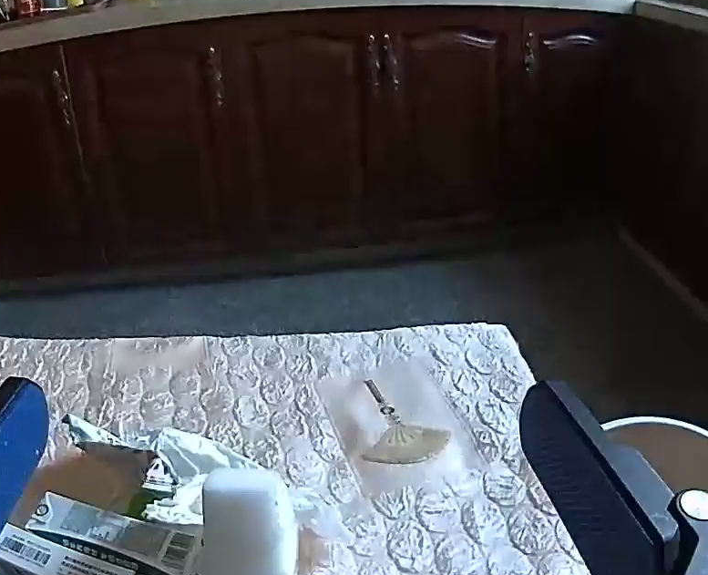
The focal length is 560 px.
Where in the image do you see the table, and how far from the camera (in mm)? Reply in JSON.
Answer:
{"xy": [454, 563], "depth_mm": 352}

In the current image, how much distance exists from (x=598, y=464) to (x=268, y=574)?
0.217 metres

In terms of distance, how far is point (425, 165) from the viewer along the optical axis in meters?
1.550

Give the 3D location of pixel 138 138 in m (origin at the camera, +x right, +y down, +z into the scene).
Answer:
(-0.553, -0.379, 1.341)

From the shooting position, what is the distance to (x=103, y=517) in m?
0.323

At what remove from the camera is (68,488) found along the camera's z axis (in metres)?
0.392

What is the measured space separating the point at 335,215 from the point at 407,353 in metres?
1.075

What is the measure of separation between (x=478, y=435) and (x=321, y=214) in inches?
46.43

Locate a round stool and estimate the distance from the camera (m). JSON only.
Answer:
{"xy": [691, 467], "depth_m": 0.544}

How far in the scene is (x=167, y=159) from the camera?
138.9 cm

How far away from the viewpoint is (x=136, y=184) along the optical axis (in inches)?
55.33

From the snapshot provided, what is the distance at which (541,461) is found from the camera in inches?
4.16

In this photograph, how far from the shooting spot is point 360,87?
1.392m

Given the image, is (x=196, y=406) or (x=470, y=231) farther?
(x=470, y=231)

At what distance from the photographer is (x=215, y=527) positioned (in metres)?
0.250

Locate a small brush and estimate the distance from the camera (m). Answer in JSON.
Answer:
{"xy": [399, 440], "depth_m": 0.451}

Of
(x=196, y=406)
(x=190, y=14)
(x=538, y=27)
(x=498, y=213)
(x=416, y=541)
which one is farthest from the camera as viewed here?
(x=498, y=213)

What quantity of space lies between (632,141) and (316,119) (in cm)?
99.0

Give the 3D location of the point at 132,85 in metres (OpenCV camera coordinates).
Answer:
(-0.547, -0.502, 1.263)
